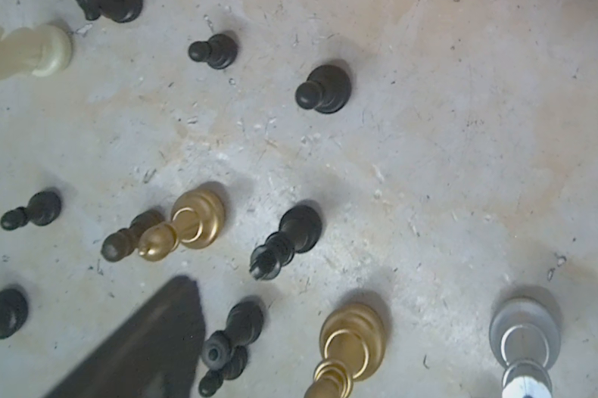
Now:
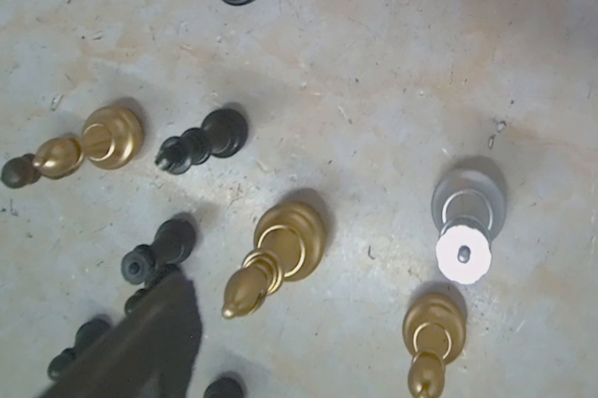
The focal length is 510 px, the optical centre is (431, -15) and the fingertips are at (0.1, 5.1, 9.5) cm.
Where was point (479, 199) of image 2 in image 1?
[537, 335]
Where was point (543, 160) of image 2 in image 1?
out of view
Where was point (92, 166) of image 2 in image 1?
[182, 247]
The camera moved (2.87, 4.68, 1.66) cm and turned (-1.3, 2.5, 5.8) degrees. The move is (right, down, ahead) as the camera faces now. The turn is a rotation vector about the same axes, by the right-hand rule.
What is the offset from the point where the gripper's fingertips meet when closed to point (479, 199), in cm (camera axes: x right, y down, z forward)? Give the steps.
Same point in image 1: (537, 335)
Lens distortion: small, but non-square pixels can throw off triangulation
Estimated depth: about 19.6 cm
Right of the camera: about 1.8 cm
Down from the camera: about 7.6 cm
Offset = (right, down, depth) - fingertips = (1.8, 7.6, 19.6) - (0.1, 5.1, 9.5) = (1.7, 2.5, 10.1) cm
Is that point where the fingertips would close? no
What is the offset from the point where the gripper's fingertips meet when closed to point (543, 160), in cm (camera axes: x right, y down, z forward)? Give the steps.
Same point in image 1: out of view, so can't triangulate
Estimated depth: about 20.7 cm
Right of the camera: about 4.5 cm
Down from the camera: about 6.6 cm
Offset = (right, down, depth) - fingertips = (4.5, 6.6, 20.7) - (0.1, 5.1, 9.5) = (4.4, 1.5, 11.2) cm
Is that point where the fingertips would close? no
